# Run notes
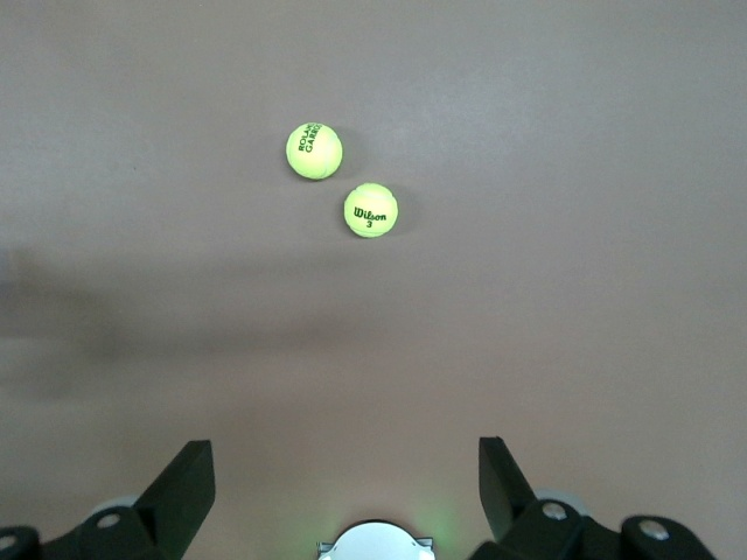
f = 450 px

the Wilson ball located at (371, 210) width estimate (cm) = 6.8
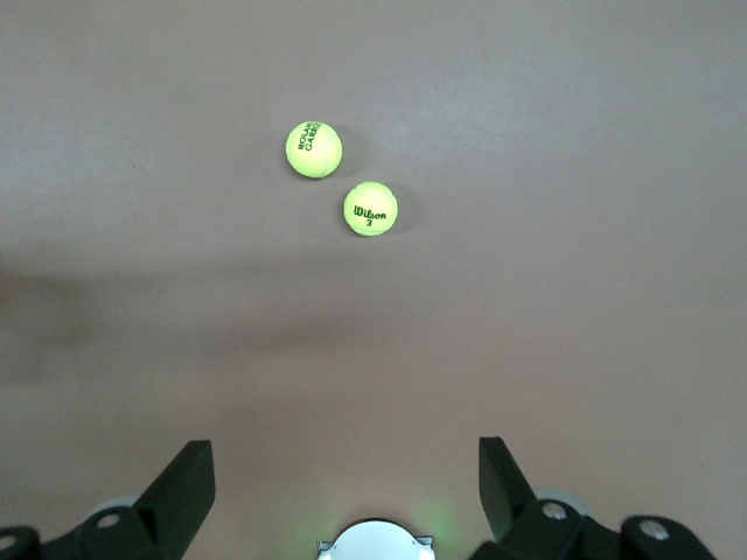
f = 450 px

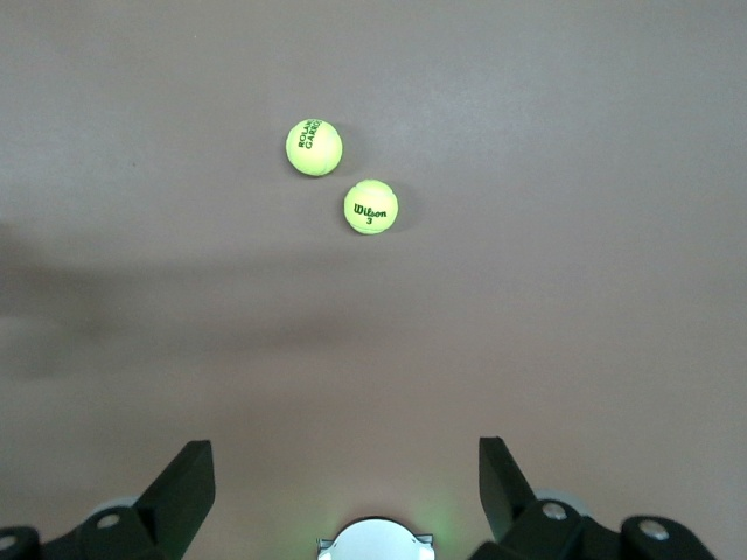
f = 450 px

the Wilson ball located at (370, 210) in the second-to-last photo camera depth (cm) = 54.8
